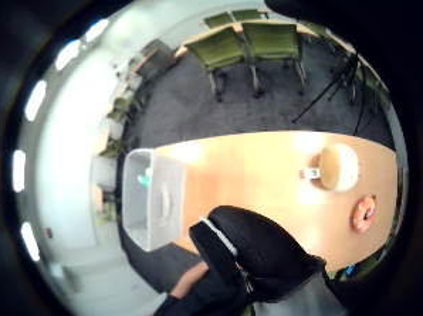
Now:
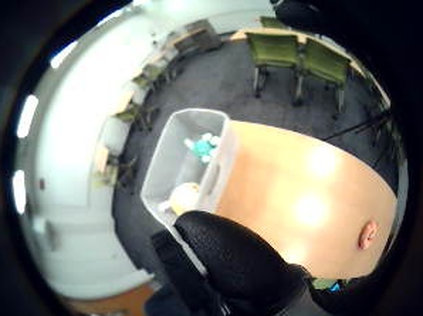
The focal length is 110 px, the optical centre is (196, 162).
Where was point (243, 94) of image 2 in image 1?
[207, 103]
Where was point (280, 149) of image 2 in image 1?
[220, 158]
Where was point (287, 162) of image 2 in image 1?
[230, 169]
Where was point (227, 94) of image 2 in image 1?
[193, 107]
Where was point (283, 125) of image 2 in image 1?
[249, 121]
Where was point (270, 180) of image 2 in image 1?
[217, 192]
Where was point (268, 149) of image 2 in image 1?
[210, 162]
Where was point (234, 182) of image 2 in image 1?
[188, 200]
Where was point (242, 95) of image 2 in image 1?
[206, 104]
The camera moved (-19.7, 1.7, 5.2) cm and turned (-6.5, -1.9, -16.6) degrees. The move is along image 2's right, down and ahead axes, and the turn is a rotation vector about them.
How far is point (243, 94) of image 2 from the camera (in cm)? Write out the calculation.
Same point in image 1: (207, 103)
Lens distortion: too large to triangulate
Estimated depth ≈ 132.3 cm
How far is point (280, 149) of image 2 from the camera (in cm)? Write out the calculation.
Same point in image 1: (220, 158)
Lens distortion: too large to triangulate
Estimated depth ≈ 33.9 cm
